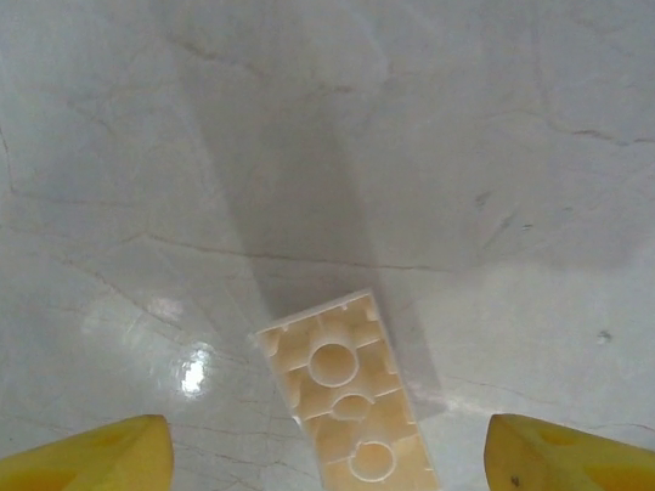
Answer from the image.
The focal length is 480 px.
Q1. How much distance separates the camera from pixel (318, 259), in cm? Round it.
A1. 14 centimetres, roughly.

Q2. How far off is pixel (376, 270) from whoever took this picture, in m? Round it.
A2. Approximately 0.14 metres.

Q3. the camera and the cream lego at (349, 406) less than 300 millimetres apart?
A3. Yes.

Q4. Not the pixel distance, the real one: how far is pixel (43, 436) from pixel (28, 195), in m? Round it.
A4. My estimate is 0.08 metres.

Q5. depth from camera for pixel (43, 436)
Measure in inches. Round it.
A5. About 6 inches from the camera.

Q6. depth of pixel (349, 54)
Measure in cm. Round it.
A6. Looks like 13 centimetres.

